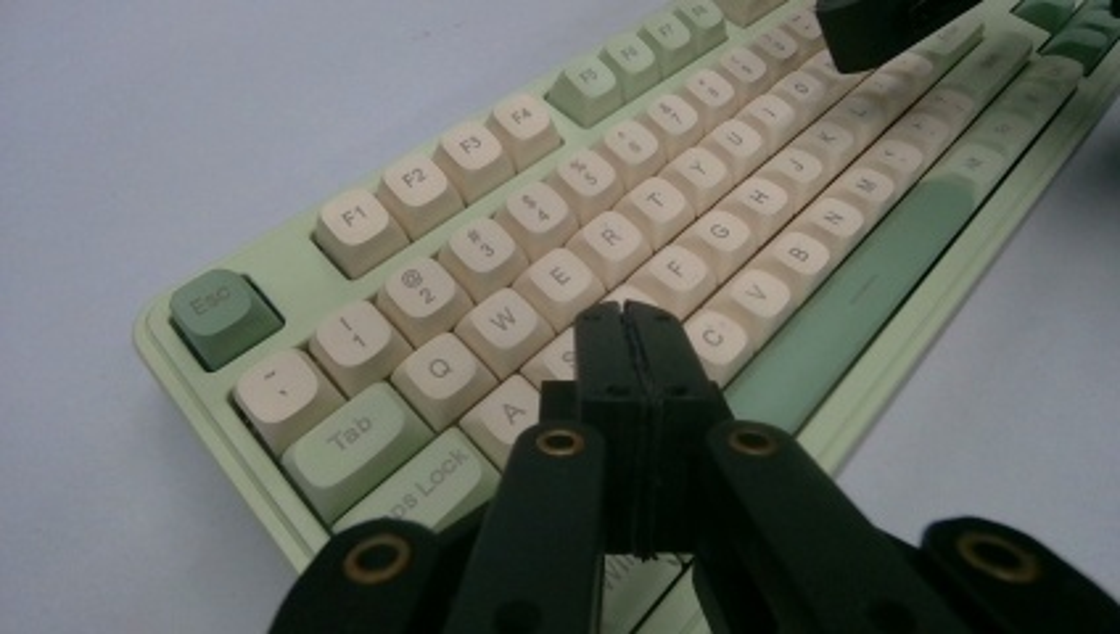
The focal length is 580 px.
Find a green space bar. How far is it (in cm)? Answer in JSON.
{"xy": [796, 371], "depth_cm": 13.5}
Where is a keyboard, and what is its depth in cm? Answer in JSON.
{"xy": [717, 180], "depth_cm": 16.5}
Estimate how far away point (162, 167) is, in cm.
20.3
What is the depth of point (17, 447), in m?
0.147
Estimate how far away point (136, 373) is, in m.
0.159
